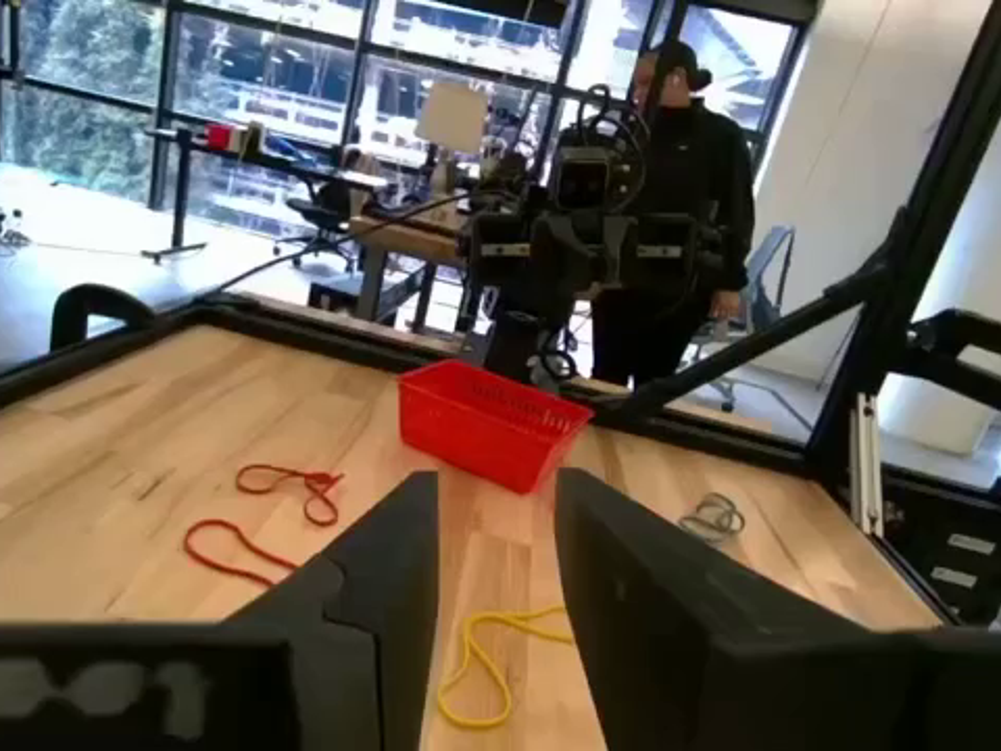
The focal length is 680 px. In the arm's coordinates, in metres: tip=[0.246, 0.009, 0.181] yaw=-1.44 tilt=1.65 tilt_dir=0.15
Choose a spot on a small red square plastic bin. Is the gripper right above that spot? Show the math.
Small red square plastic bin: at (482, 420)
Where the gripper would land: below the picture
Error right in the picture: about 0.049 m
Error up in the picture: about 0.425 m
Picture right, in the arm's axes = (cos(yaw), sin(yaw)) = (cos(-1.44), sin(-1.44)) = (0.130, -0.991)
Picture up, in the arm's axes = (-sin(yaw), cos(yaw)) = (0.991, 0.130)
Move = error right * picture right + error up * picture up = 0.049 * (0.130, -0.991) + 0.425 * (0.991, 0.130) = (0.428, 0.007) m
Goal = tip + move = (0.246, 0.009) + (0.428, 0.007) = (0.674, 0.016) m
Length of the move = sqrt(0.428^2 + 0.007^2) = 0.428 m
Lined up (within 0.02 m)? 0.428 >= 0.02, so no
